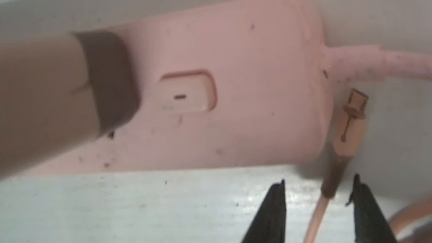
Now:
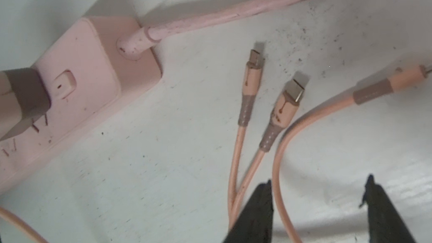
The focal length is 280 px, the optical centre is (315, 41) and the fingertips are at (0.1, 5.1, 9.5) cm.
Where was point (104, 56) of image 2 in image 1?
[310, 86]
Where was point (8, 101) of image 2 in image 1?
[83, 105]
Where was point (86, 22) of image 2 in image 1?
[291, 8]
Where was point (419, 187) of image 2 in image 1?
out of view
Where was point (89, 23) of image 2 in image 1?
[299, 12]
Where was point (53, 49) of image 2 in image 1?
[181, 21]
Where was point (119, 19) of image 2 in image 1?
[311, 8]
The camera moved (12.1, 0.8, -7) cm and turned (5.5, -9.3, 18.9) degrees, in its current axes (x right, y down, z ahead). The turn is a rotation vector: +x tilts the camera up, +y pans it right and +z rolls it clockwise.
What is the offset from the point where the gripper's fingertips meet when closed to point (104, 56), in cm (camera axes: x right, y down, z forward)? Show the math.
Same point in image 1: (310, 86)
Lens distortion: small
With the camera's turn undone = (310, 86) rotated by (-5.5, 9.3, -18.9) degrees = (375, 106)
Disparity in x = 375 - 104 = 271 px
Pixels from centre = 375 - 315 = 60 px
Depth = (focal length * move right - pixels from centre * move ahead) / disparity = (280 * 12.1 - 60 * (-7)) / 271 = (3388 - (-420)) / 271 = 3808 / 271 = 14.1 cm
Right of the camera = (x - centre x) * depth / focal length = (104 - 315) * 14.1 / 280 = -10.6 cm
Down from the camera = (y - centre y) * depth / focal length = (56 - 41) * 14.1 / 280 = 0.8 cm
From the fingertips = (right, down, depth) - fingertips = (-10.6, 0.8, 14.1) - (0.1, 5.1, 9.5) = (-10.7, -4.3, 4.6) cm
Between the fingers? no
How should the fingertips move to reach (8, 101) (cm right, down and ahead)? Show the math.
Same point in image 1: (83, 105)
Lens distortion: small
With the camera's turn undone = (83, 105) rotated by (-5.5, 9.3, -18.9) degrees = (177, 186)
Disparity in x = 177 - 8 = 169 px
Pixels from centre = 177 - 315 = -138 px
Depth = (focal length * move right - pixels from centre * move ahead) / disparity = (280 * 12.1 - (-138) * (-7)) / 169 = (3388 - 966) / 169 = 2422 / 169 = 14.3 cm
Right of the camera ≈ -15.8 cm
Down from the camera ≈ 2.9 cm
From the fingertips = (right, down, depth) - fingertips = (-15.8, 2.9, 14.3) - (0.1, 5.1, 9.5) = (-15.9, -2.2, 4.8) cm
Between the fingers? no
